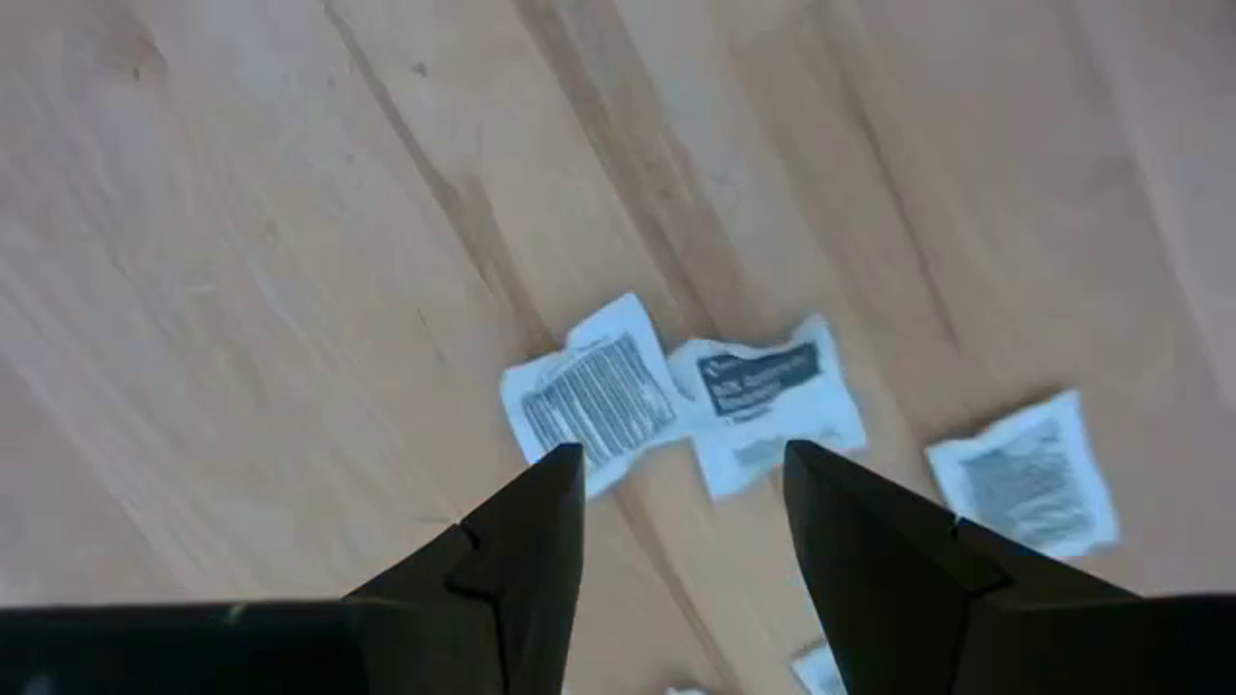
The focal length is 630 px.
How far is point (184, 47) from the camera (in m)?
0.17
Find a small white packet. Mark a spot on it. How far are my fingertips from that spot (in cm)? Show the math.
Where the fingertips would meet: pixel (681, 463), depth ~ 11.0 cm
Small white packet: pixel (769, 389), depth ~ 19.1 cm
Forward = object depth - fingertip depth = 19.1 - 11.0 = 8.1 cm
Right of the fingertips ~ 3.5 cm
Down from the fingertips ~ -0.8 cm
Straight-line distance = sqrt(forward**2 + right**2 + down**2) = sqrt(8.1**2 + 3.5**2 + (-0.8)**2) = 8.9 cm
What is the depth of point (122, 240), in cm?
18.2
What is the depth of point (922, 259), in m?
0.19
